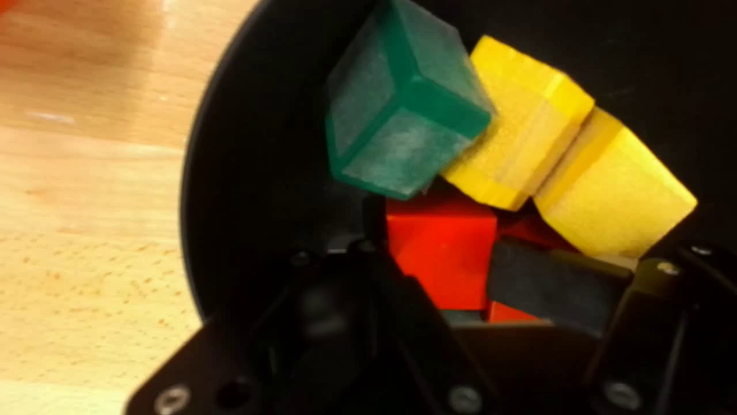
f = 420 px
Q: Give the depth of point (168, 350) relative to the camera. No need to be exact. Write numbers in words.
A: eight inches
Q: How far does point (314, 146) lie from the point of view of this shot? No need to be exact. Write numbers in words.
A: six inches
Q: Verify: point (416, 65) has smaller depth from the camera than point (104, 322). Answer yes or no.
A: yes
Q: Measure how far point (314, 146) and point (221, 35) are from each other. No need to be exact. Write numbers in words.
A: two inches
